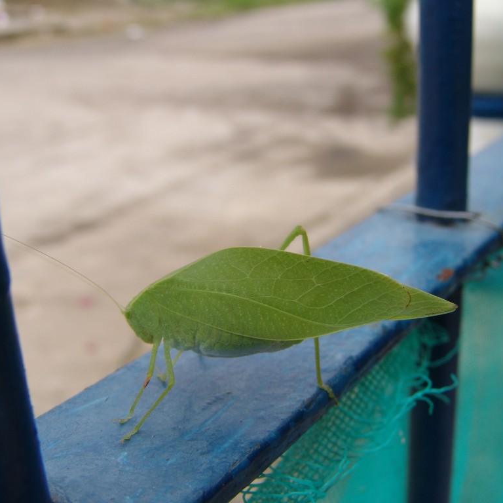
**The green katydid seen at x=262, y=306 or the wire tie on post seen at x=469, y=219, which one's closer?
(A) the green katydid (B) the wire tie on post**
(A) the green katydid

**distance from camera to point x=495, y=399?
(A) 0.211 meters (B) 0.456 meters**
(A) 0.211 meters

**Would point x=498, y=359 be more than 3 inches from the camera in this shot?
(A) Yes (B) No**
(A) Yes

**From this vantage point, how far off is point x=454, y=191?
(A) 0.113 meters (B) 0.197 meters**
(B) 0.197 meters

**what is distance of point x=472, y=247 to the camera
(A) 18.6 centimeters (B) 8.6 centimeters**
(A) 18.6 centimeters

